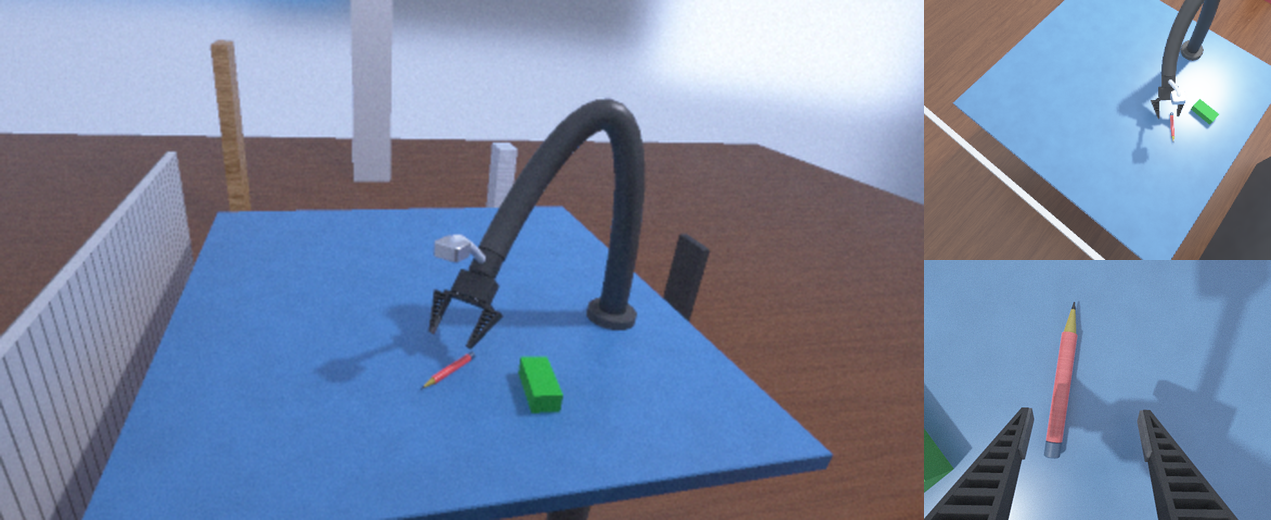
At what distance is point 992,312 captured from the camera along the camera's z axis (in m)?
0.19

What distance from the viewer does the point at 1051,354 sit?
183 mm

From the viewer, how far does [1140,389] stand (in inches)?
7.16

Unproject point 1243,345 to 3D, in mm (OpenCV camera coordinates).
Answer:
(113, -34, 186)

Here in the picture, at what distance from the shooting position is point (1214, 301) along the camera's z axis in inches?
7.45

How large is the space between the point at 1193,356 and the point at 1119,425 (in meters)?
0.08

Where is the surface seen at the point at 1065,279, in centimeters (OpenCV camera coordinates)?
(-2.6, -9.0, 18.9)

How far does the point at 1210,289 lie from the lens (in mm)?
190

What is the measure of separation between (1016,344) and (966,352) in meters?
0.04

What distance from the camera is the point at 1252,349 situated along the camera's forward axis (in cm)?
18.6

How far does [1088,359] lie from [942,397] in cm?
12.0

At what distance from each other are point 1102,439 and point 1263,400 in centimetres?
12.6

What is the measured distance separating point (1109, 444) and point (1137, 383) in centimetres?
5.1

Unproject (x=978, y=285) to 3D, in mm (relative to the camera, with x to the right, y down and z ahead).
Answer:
(-98, -86, 188)

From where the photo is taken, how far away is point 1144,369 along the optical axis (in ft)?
0.60

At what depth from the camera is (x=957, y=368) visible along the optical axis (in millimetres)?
182

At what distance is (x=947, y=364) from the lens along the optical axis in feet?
0.60

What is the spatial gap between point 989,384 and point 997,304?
6.6cm
